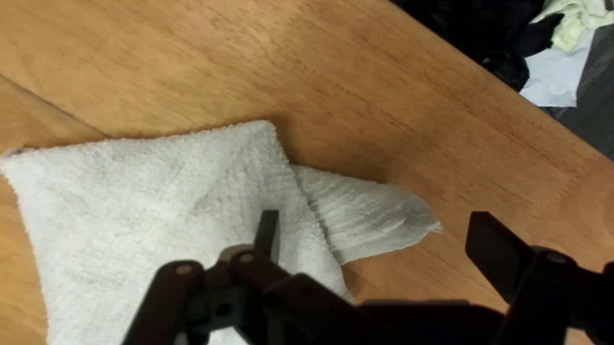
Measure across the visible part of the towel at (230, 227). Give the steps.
Physical size ≈ 22.0 cm
Endpoints: (33, 251), (424, 204)
Size in pixels = √((424 − 33)² + (251 − 204)²) = 394 px
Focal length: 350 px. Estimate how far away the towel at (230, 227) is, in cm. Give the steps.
Depth = focal length × physical size ÷ size in pixels = 350 × 22.0 ÷ 394 = 19.5 cm
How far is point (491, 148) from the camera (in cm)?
20.4
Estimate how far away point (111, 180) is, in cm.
18.6
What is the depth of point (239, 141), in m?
0.185
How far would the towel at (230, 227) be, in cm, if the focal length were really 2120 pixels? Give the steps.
Depth = focal length × physical size ÷ size in pixels = 2120 × 22.0 ÷ 394 = 118.4 cm
